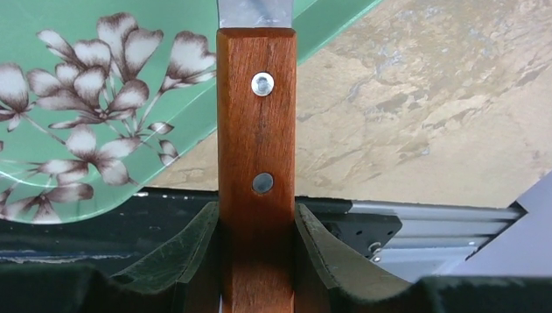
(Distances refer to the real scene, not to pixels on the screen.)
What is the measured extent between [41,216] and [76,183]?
0.024m

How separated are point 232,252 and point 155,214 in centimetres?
15.1

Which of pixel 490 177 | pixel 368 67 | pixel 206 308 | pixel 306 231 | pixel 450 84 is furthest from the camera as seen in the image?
pixel 490 177

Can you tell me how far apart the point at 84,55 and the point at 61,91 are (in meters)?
0.022

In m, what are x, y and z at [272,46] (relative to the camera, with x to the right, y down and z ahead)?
(-0.001, -0.027, 0.093)

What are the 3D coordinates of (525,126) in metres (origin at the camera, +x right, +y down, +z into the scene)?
(0.214, -0.026, 0.329)

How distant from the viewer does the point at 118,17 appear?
0.500 ft

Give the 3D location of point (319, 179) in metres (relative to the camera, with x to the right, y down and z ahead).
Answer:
(0.033, 0.017, 0.288)

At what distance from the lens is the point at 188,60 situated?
0.582 ft

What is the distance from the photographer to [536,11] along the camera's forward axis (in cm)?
23.4

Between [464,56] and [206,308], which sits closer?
[206,308]

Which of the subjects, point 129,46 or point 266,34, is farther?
point 129,46

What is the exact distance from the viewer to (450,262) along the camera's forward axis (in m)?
0.494

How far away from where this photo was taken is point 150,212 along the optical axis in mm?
247

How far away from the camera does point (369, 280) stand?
7.5 centimetres

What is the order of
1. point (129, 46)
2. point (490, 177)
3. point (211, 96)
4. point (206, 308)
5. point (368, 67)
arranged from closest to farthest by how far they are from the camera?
point (206, 308) < point (129, 46) < point (211, 96) < point (368, 67) < point (490, 177)

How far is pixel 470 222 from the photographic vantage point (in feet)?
1.428

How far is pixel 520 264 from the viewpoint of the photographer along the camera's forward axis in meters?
0.455

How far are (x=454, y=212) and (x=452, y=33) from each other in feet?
0.785

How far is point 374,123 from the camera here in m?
0.262

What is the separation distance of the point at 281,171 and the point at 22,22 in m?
0.119

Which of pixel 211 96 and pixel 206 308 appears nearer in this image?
pixel 206 308

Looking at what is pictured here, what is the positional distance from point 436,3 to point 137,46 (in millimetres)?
157
